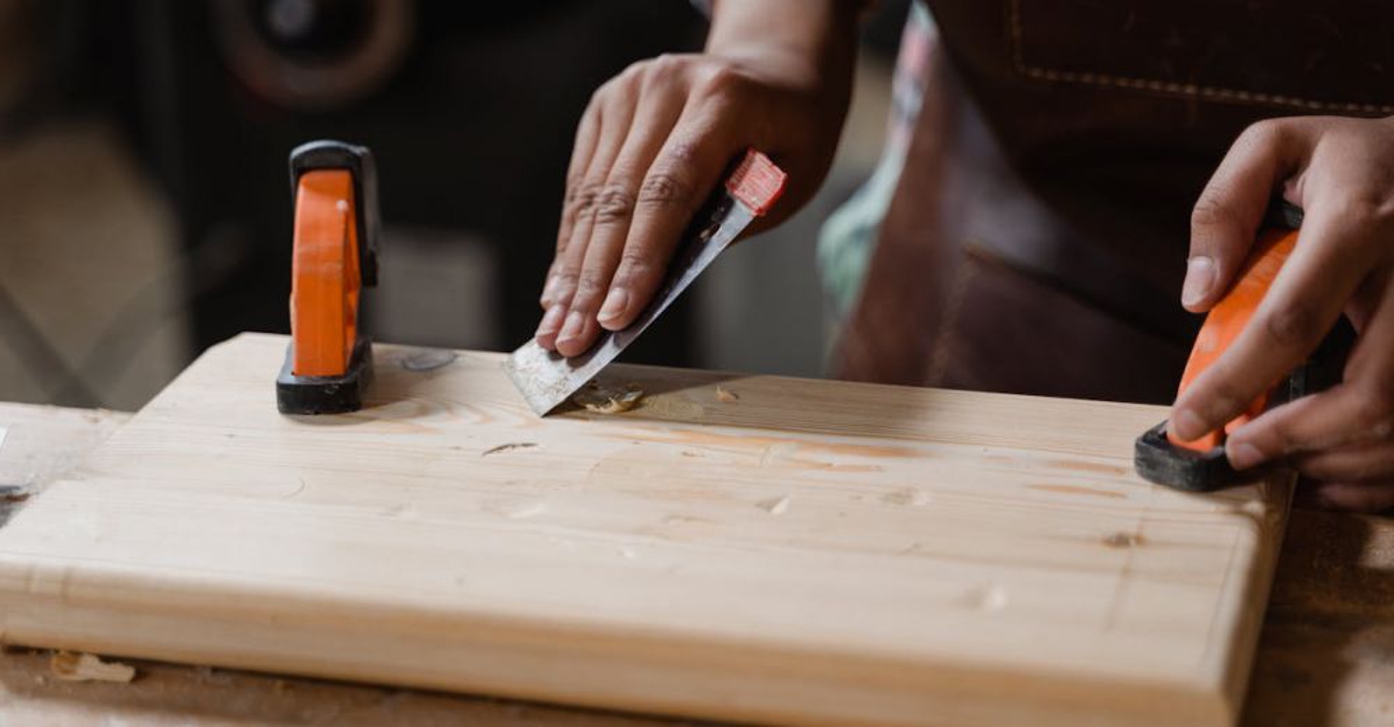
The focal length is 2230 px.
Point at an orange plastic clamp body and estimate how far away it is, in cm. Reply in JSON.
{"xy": [1234, 325], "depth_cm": 71.0}
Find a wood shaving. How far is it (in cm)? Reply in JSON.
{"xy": [88, 669], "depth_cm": 66.5}
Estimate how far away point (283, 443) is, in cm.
73.2
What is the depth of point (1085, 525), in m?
0.68
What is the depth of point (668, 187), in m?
0.79
